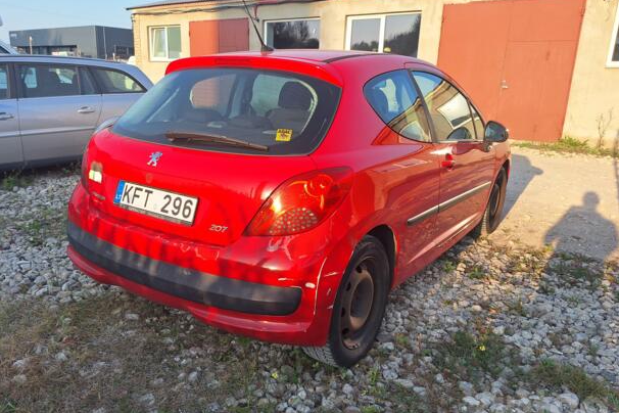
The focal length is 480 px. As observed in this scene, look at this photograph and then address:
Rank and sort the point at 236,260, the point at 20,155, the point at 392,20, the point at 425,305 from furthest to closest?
1. the point at 392,20
2. the point at 20,155
3. the point at 425,305
4. the point at 236,260

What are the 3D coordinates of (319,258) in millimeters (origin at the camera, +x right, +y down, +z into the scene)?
(42, 228, 2125)

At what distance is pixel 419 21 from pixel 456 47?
3.74 feet

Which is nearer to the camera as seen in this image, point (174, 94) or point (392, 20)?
point (174, 94)

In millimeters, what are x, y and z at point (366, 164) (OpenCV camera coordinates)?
(282, -212, 2407)

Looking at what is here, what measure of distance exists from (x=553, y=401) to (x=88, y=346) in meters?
2.47

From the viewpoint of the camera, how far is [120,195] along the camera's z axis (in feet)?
8.03

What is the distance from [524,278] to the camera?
3.93m

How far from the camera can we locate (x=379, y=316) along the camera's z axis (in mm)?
2767

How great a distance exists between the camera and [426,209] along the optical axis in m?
3.04

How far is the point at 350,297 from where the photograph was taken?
2.45 m

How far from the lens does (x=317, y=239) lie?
2132mm

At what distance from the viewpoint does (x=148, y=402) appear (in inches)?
89.2

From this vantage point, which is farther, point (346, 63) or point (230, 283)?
point (346, 63)

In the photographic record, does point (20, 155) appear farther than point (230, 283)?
Yes

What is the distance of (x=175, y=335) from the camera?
2.79 meters

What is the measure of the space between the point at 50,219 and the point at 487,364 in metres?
4.10

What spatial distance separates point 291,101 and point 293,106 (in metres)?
0.05

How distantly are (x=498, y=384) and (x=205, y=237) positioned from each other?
5.58 ft

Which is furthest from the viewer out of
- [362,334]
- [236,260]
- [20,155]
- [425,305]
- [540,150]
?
[540,150]

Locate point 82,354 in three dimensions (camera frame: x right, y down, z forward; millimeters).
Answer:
(-1235, 802, 2584)

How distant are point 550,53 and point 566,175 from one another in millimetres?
3375

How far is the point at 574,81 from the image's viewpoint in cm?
974
